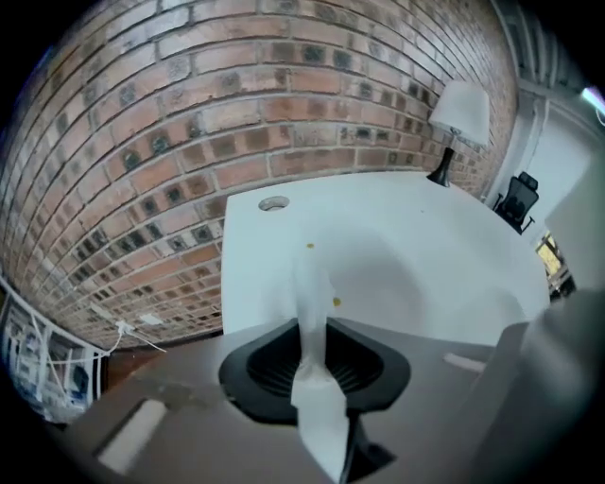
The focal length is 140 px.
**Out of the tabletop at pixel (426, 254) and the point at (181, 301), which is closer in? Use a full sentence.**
Of the point at (181, 301) and the tabletop at pixel (426, 254), the one nearer the lens is the tabletop at pixel (426, 254).

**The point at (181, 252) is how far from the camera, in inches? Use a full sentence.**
The estimated depth of the point at (181, 252) from the camera is 13.0 in.

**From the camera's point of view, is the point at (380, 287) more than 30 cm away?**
No

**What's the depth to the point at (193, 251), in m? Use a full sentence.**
From where the picture was taken, the point at (193, 251) is about 0.344 m away.

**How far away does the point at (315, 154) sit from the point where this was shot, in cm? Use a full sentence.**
Relative to the camera, the point at (315, 154) sits at a depth of 31.0 cm.

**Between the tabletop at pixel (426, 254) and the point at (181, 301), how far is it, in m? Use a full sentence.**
The direct distance between the point at (181, 301) and the tabletop at pixel (426, 254) works out to 0.748 m.

